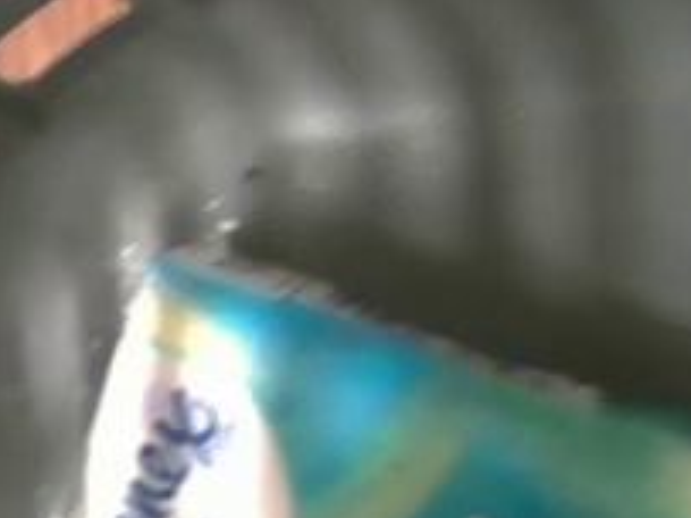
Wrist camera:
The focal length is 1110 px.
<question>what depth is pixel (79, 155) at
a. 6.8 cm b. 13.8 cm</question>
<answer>b.</answer>
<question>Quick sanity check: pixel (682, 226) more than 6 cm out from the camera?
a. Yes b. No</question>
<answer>a.</answer>
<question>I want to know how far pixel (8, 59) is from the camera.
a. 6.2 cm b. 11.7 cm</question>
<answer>b.</answer>
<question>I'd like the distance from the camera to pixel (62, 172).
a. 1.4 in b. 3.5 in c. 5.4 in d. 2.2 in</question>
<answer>c.</answer>
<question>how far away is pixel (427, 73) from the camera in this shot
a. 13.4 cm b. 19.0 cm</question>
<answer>a.</answer>
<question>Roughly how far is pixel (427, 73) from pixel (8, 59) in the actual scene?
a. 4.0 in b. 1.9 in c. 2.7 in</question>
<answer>b.</answer>
